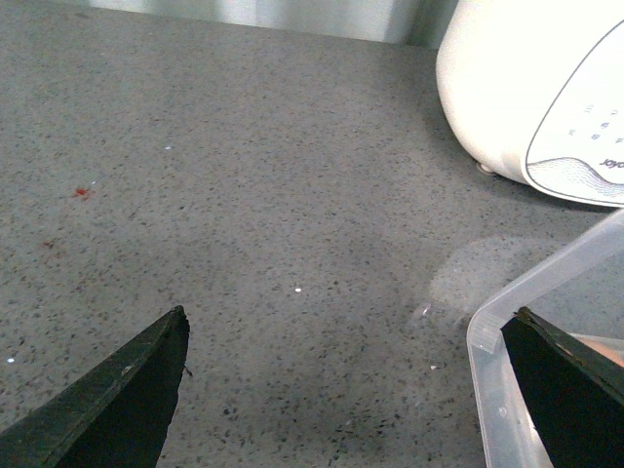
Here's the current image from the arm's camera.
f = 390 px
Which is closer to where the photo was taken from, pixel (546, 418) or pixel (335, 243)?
pixel (546, 418)
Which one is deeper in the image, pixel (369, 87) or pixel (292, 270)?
pixel (369, 87)
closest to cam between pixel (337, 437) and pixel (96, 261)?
pixel (337, 437)
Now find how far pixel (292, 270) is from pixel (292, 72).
24.4 centimeters
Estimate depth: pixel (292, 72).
39.0 centimeters
